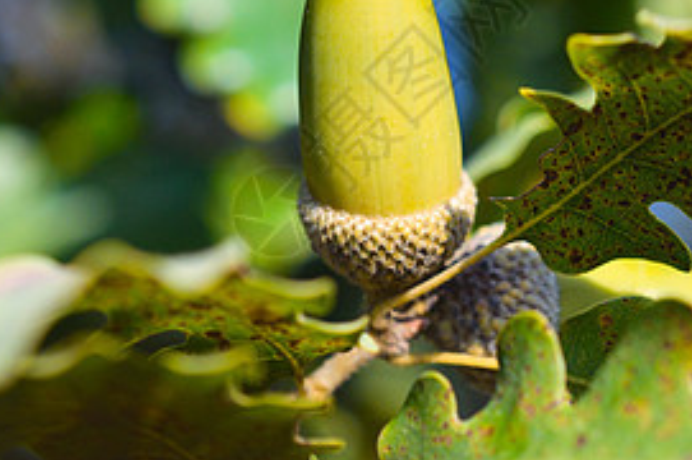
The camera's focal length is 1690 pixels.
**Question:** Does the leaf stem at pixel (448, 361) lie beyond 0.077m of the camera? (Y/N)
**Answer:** Y.

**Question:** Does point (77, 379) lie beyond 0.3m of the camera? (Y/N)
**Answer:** N.

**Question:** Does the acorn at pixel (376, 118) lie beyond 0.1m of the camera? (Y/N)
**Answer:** Y.

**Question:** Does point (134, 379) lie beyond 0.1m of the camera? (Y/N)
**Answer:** Y.

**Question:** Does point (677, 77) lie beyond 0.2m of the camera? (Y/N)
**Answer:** N.

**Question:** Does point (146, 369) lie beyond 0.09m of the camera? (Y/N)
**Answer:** Y.

